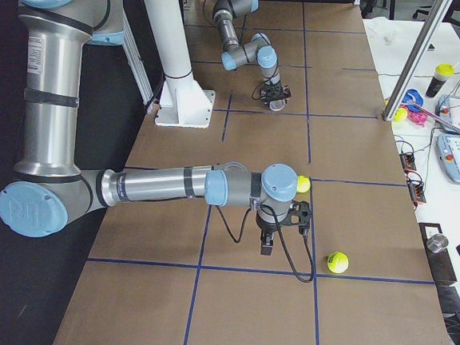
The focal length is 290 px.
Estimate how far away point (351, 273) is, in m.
1.008
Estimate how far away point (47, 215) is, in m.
0.564
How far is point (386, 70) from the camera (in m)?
1.847
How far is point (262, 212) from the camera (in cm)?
69.3
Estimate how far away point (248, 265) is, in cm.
102.5
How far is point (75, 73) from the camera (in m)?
0.567
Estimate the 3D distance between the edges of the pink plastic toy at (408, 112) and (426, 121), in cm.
10.3
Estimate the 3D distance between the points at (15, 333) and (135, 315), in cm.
32.8
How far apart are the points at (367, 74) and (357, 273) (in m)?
1.153
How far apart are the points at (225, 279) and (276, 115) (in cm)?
83.7
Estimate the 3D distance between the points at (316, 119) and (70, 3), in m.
1.121
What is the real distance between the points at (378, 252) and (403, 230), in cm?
14.3
